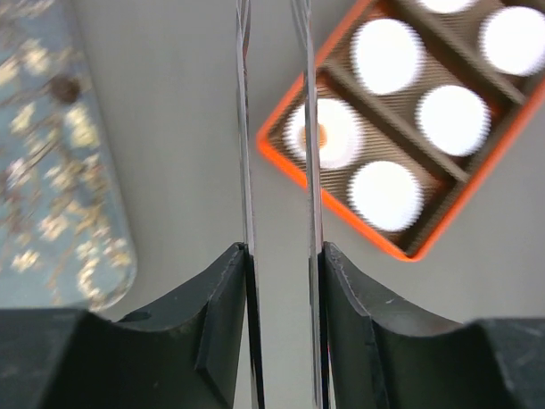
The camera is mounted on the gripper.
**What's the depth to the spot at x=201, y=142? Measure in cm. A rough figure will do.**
I'd estimate 37cm.

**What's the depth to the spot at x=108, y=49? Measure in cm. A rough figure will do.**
I'd estimate 37cm.

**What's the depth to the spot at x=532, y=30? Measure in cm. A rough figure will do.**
I'd estimate 37cm.

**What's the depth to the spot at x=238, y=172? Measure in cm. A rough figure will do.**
I'd estimate 38cm.

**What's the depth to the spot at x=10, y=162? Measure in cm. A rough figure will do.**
I'd estimate 36cm.

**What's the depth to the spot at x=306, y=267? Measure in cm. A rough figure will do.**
I'd estimate 39cm.

